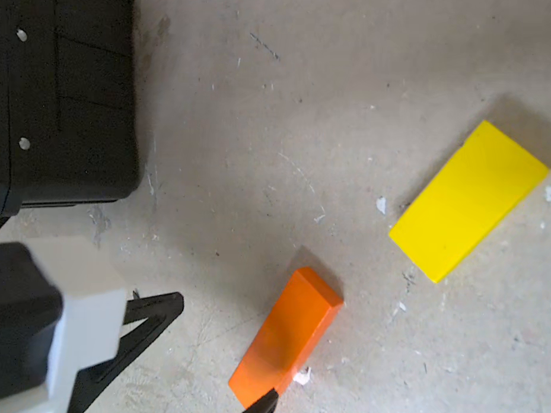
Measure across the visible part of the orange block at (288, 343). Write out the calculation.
Real size: about 3.1 cm
Opposite edges: (261, 327), (308, 356)
Size in the image = sqrt((308 - 261)^2 + (356 - 327)^2) = 55 px
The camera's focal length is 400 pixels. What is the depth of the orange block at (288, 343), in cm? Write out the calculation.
Distance = focal length * real size / size in the image = 400 * 3.1 / 55 = 22.5 cm
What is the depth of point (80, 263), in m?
0.118
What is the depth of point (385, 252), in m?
0.203
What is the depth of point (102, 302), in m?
0.112
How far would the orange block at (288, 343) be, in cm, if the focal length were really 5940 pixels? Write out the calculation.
Distance = focal length * real size / size in the image = 5940 * 3.1 / 55 = 334.8 cm
